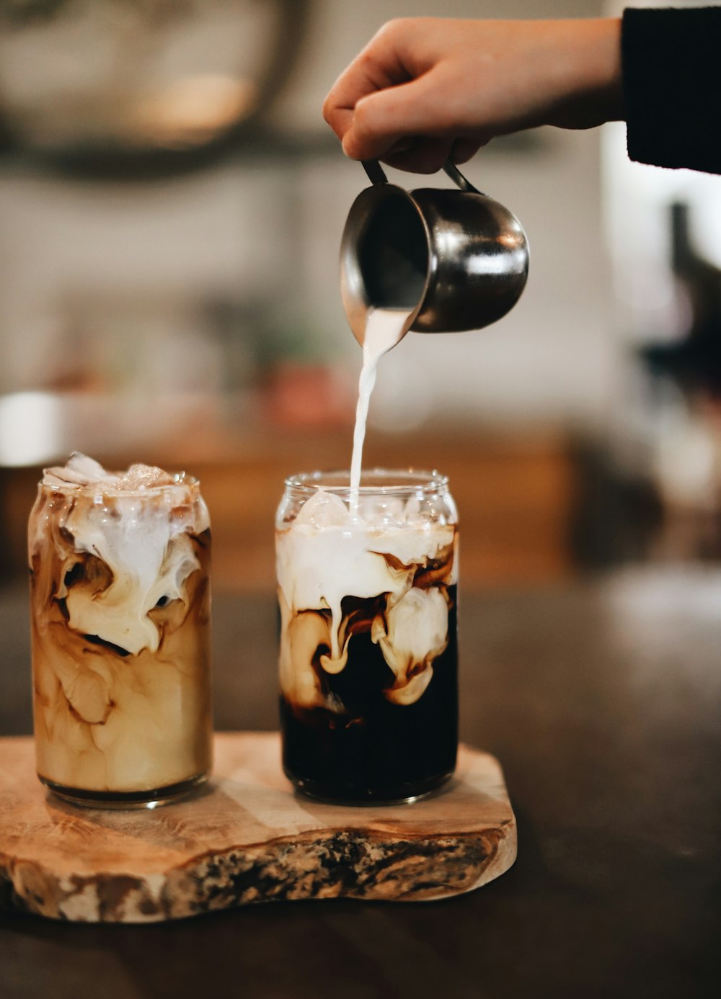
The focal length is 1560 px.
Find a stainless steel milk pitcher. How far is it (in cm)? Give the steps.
Position in the image: (431, 255)
Endpoints: (341, 245), (527, 267)
Size in pixels = √((527 − 341)² + (267 − 245)²) = 187 px
Actual size ≈ 7.4 cm
Distance from the camera = focal length × actual size / size in pixels = 1560 × 7.4 / 187 = 61.7 cm
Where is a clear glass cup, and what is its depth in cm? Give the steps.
Position in the image: (369, 634)
Endpoints: (366, 472), (369, 802)
Size in pixels = √((369 − 366)² + (802 − 472)²) = 330 px
Actual size ≈ 12.8 cm
Distance from the camera = focal length × actual size / size in pixels = 1560 × 12.8 / 330 = 60.5 cm
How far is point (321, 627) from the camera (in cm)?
59.9
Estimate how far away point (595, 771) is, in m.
0.650
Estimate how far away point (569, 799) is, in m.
0.621
